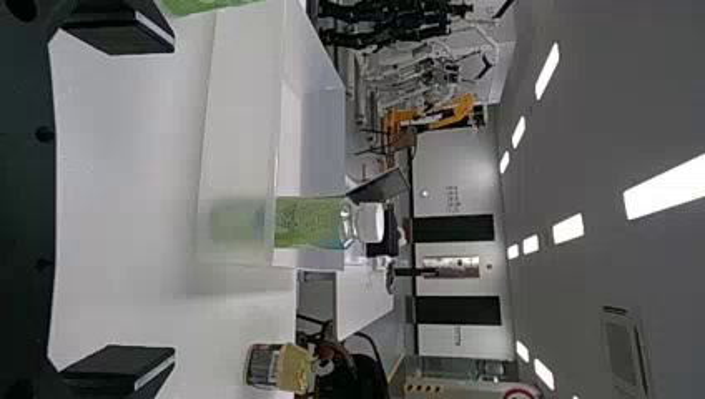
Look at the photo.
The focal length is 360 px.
Operator: In this picture, how far from the camera is the spot at pixel (64, 230)?
Robot: Estimated at 0.195 m.
Operator: In this picture, how far from the camera is the spot at pixel (306, 263)?
Robot: Estimated at 0.529 m.
Operator: In this picture, how far from the camera is the spot at pixel (270, 241)?
Robot: Estimated at 0.306 m.
Operator: In this picture, how far from the camera is the spot at pixel (345, 228)?
Robot: Estimated at 0.358 m.
Operator: The spot at pixel (64, 230) and the spot at pixel (306, 263): distance?
Robot: Close to 0.353 m.
Operator: How far is the spot at pixel (270, 241) away from the spot at pixel (345, 228)?
Robot: Approximately 0.081 m.
